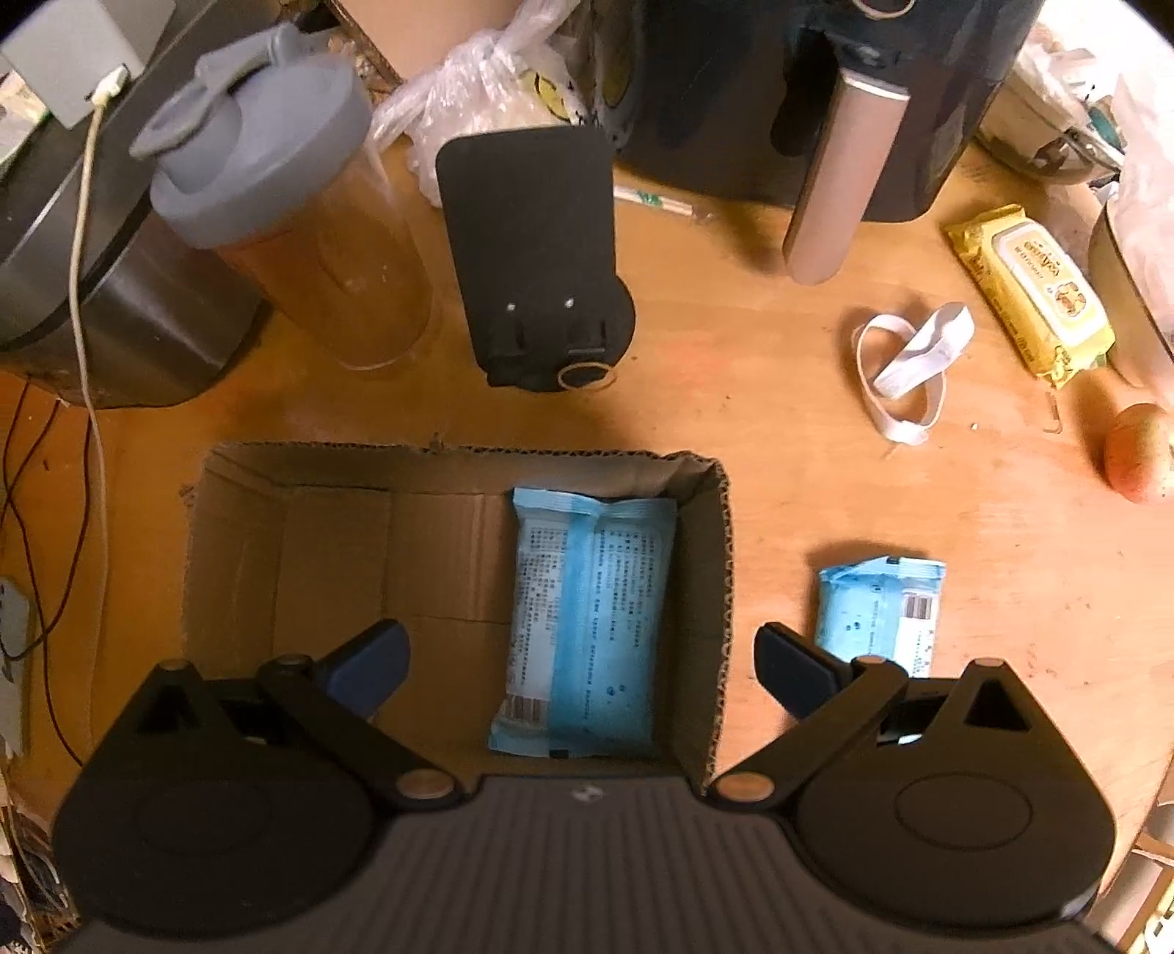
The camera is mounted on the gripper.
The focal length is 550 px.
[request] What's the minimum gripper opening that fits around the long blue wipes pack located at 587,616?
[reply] 7 centimetres
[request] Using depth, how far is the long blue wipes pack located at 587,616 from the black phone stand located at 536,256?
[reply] 15 centimetres
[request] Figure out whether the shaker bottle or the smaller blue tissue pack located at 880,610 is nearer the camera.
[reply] the shaker bottle
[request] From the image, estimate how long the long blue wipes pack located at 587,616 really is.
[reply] 12 centimetres
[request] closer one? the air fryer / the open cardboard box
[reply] the air fryer
